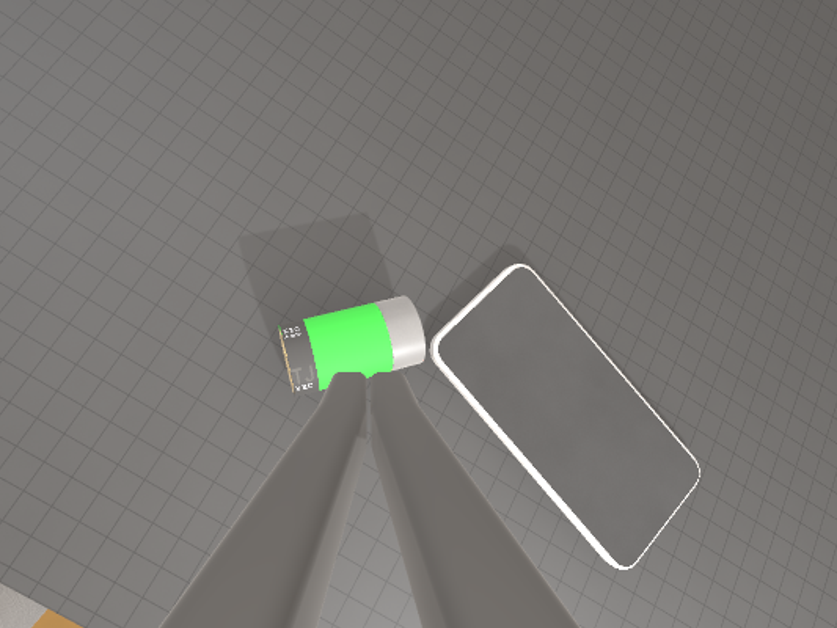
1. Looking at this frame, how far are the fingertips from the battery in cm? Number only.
7.4
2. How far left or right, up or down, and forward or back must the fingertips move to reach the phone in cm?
10.3 right, then 5.6 down, then 10.7 forward
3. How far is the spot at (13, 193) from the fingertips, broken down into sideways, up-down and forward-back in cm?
16.5 left, then 5.5 up, then 9.6 forward
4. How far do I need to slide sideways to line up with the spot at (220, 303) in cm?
7.1 left
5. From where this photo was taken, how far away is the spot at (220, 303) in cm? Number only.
22.2
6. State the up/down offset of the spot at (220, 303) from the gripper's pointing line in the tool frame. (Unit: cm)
0.3 up
